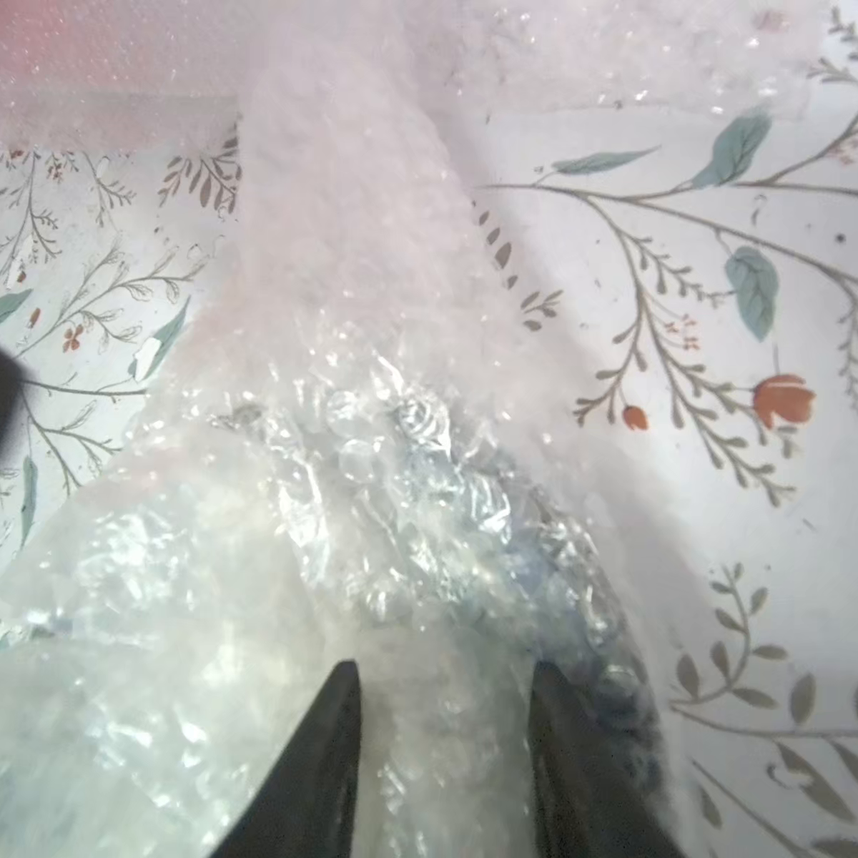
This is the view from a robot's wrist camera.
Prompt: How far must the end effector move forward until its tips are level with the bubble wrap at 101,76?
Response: 230 millimetres.

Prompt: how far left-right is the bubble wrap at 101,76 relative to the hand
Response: Left 180 millimetres.

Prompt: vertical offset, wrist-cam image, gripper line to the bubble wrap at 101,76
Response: Up 126 millimetres.

